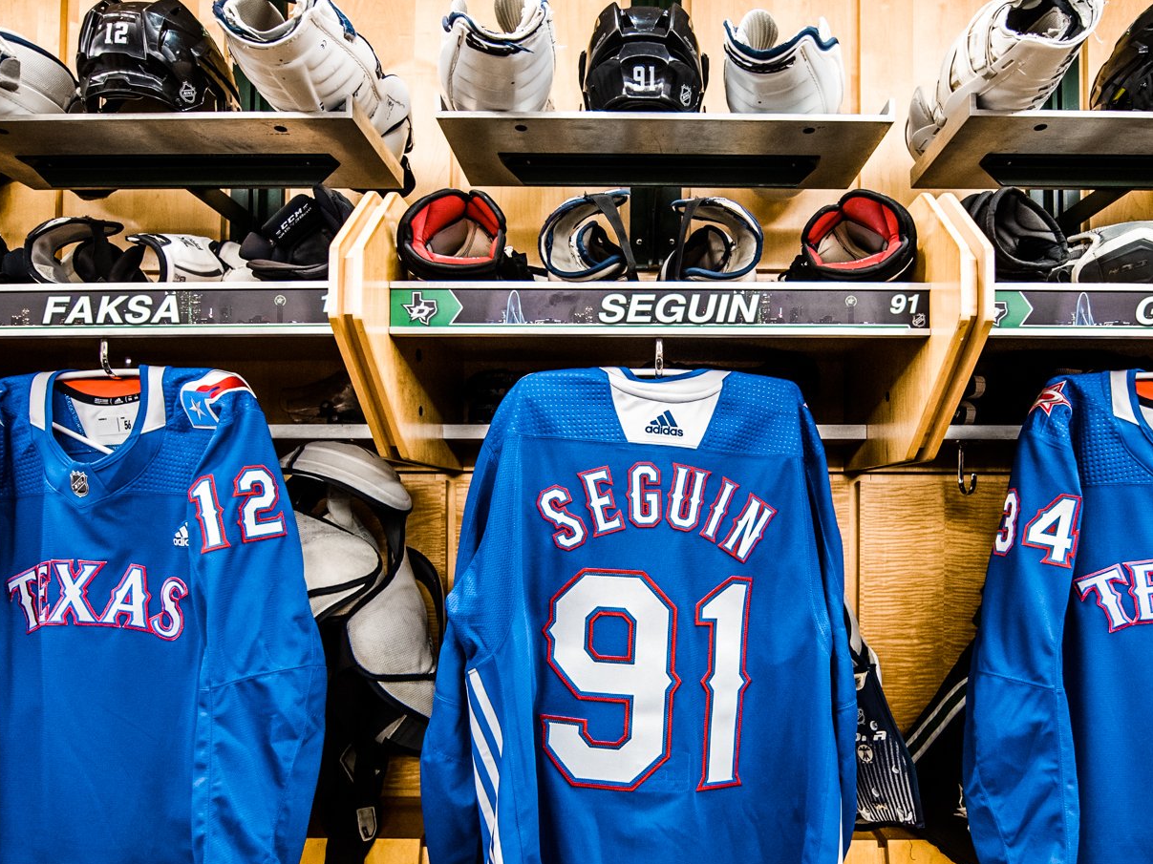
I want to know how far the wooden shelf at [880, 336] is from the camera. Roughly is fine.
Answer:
1.3 m
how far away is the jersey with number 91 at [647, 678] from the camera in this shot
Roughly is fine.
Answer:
1.2 m
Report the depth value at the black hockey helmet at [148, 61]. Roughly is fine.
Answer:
1.3 m
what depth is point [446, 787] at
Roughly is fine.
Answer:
1.2 m
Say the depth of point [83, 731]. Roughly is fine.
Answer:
1.2 m
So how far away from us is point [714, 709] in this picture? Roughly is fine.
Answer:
1.2 m
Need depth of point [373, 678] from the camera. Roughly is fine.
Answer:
1.3 m
